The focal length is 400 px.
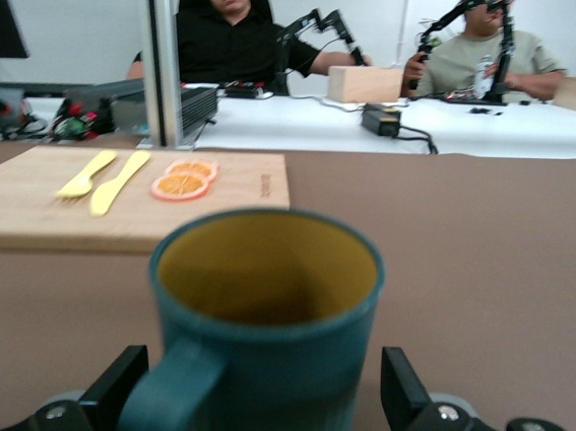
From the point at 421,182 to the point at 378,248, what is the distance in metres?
0.203

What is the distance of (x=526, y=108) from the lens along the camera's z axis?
1.202 meters

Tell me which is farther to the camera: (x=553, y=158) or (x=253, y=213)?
(x=553, y=158)

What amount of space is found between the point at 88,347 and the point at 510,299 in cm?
28.1

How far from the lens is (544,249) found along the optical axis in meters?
0.353

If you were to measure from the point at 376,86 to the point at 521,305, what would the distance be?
0.962 metres

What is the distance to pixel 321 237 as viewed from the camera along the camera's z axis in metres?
0.165

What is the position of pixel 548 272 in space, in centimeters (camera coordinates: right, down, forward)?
(21.3, 4.7, 31.8)

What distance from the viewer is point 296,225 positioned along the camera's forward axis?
6.61 inches

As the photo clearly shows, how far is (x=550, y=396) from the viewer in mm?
204

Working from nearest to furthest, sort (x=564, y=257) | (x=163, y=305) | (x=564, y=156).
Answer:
1. (x=163, y=305)
2. (x=564, y=257)
3. (x=564, y=156)

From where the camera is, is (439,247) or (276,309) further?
(439,247)

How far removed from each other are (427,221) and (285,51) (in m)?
0.945

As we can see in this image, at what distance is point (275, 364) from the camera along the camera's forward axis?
108 millimetres

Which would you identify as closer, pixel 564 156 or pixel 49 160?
pixel 49 160

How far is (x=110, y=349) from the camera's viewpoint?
0.726 feet

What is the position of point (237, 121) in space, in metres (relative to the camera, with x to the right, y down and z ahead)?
(-0.108, -0.201, 0.841)

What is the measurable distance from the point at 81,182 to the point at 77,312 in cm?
18.4

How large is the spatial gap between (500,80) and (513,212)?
96.3 cm

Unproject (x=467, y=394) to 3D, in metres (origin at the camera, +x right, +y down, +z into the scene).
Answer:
(0.094, 0.094, 0.203)

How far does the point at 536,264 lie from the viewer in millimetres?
329

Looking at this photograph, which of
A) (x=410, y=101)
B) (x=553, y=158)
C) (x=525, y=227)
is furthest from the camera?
(x=410, y=101)

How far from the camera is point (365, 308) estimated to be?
12.0 cm
